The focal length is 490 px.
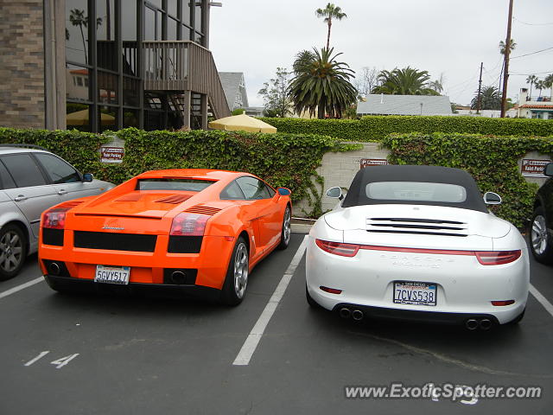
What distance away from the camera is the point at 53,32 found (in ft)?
39.3

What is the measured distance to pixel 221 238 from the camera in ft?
15.1

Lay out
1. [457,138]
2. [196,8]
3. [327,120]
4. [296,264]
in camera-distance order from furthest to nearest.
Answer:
[327,120] > [196,8] > [457,138] > [296,264]

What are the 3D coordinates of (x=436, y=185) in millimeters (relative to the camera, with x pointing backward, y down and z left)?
(-5086, -227, -1651)

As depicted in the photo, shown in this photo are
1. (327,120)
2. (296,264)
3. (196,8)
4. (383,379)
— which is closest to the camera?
(383,379)

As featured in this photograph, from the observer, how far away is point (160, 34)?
18.5 m

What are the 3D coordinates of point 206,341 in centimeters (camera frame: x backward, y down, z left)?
(-415, 112, 58)

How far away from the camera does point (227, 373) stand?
3.58 m

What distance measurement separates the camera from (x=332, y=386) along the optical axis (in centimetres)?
342

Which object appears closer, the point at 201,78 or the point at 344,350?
the point at 344,350

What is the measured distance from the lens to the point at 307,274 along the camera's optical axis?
445 cm

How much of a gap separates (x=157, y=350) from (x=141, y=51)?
14.7 metres

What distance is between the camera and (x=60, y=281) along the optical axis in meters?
4.67

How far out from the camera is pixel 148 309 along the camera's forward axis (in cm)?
485

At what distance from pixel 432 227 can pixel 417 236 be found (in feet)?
0.63

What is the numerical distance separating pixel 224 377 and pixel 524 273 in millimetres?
2485

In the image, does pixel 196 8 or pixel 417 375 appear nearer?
pixel 417 375

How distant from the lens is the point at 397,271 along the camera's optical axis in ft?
12.5

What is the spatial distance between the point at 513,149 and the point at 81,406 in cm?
877

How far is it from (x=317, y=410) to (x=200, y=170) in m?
3.68

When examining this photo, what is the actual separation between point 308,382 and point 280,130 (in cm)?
2659

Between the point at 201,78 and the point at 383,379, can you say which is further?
the point at 201,78

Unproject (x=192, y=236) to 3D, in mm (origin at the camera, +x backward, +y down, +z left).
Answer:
(-4449, 261, 759)
